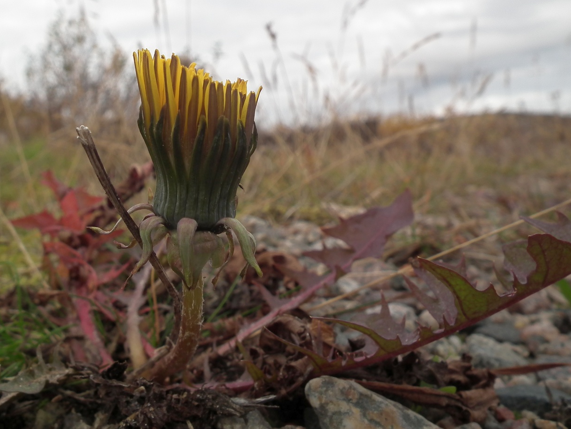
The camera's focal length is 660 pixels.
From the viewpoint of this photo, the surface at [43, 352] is 144 millimeters away.
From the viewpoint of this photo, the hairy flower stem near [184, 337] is 116 millimeters away.
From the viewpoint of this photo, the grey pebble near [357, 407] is 120 millimeters away.
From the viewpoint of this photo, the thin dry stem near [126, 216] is 103 millimeters away.
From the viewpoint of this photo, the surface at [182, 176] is 102 millimeters away.
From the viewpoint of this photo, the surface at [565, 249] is 112 millimeters away.
